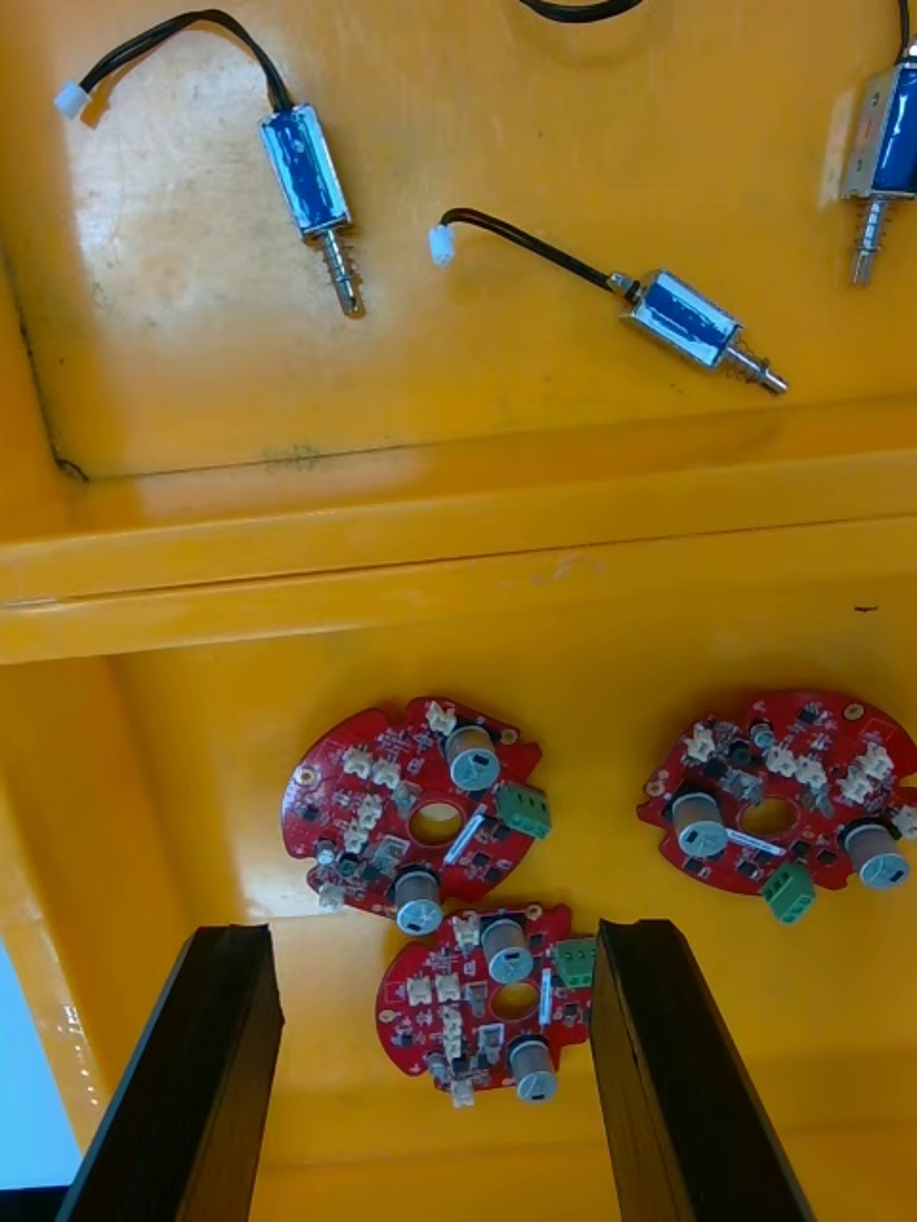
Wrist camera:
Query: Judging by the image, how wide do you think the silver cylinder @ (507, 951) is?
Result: 0.6 inches
